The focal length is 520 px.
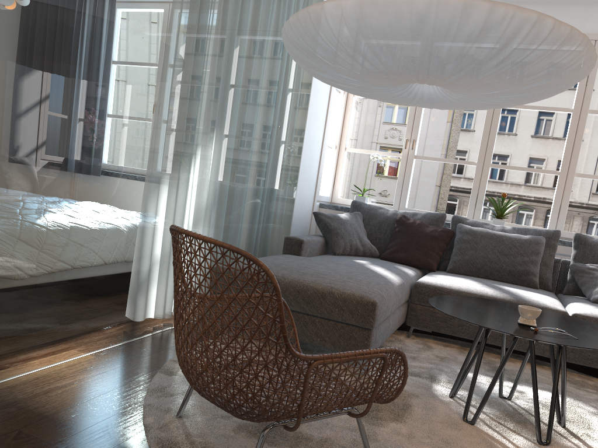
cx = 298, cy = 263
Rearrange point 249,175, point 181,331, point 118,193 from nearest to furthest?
point 181,331 → point 118,193 → point 249,175

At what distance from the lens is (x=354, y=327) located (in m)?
2.63

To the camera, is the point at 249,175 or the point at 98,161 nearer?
the point at 98,161

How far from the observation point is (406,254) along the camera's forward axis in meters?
4.07

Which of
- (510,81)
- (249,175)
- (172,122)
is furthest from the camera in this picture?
(249,175)

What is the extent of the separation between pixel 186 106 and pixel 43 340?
137cm

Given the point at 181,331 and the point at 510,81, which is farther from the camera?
the point at 510,81

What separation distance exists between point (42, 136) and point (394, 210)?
3064 mm

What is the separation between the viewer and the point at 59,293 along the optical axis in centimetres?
215

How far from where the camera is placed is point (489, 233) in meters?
3.99

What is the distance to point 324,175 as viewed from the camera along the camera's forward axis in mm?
35397

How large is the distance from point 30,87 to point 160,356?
129cm

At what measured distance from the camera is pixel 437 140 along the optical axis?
58.7m

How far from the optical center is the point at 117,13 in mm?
2168

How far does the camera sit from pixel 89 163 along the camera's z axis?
2.18 meters

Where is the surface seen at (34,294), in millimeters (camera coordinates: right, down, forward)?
(-1044, 127, 2040)

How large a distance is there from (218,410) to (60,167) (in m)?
1.14

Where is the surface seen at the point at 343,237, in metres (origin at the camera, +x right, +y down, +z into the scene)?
(0.35, -0.20, 4.08)

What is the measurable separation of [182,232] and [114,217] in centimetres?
99

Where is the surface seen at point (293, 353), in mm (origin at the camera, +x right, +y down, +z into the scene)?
(-15, 241, 1365)

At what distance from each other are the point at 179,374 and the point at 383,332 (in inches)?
44.8

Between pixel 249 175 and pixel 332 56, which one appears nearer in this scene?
pixel 332 56

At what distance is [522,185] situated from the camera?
54729 millimetres
